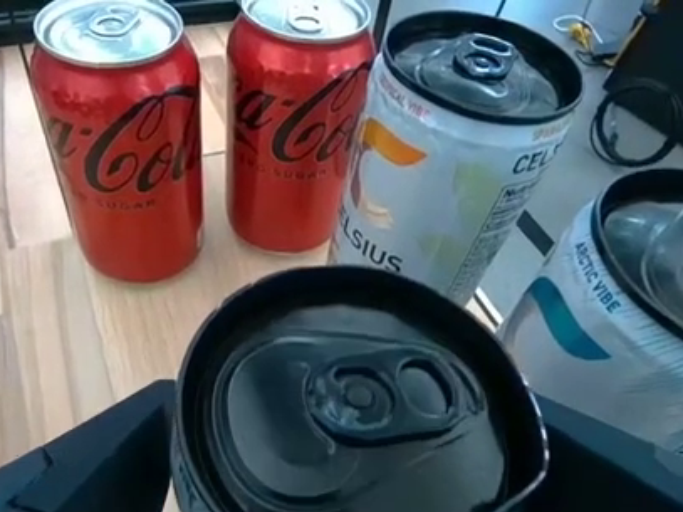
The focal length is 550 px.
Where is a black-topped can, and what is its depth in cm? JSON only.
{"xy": [359, 452], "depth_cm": 8.3}
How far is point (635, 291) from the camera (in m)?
0.101
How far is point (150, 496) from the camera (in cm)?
9.0
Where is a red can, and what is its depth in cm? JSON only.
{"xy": [299, 42], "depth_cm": 21.3}
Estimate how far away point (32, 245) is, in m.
0.353
